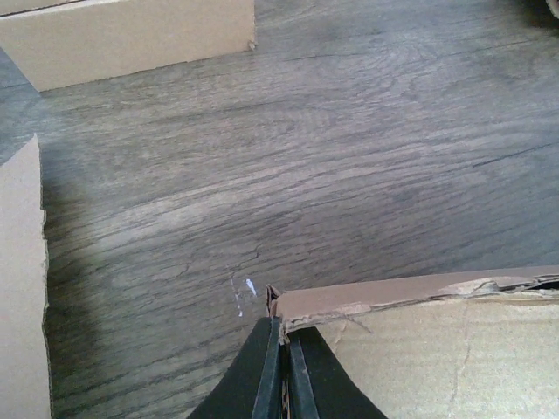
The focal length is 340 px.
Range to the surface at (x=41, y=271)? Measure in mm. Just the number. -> 176
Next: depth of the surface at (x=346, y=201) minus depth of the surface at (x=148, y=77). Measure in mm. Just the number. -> -41
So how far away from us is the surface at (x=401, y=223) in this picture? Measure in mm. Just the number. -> 237
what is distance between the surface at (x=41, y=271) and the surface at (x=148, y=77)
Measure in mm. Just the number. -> 180
